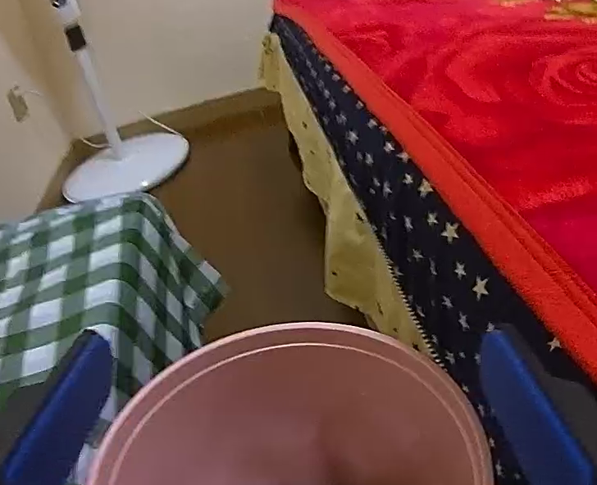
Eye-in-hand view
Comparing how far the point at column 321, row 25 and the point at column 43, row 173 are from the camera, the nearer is the point at column 321, row 25.
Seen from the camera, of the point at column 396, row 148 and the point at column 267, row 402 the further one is the point at column 267, row 402.
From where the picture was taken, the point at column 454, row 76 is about thirty-four centimetres away.
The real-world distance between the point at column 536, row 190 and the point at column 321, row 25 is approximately forty-three centimetres.
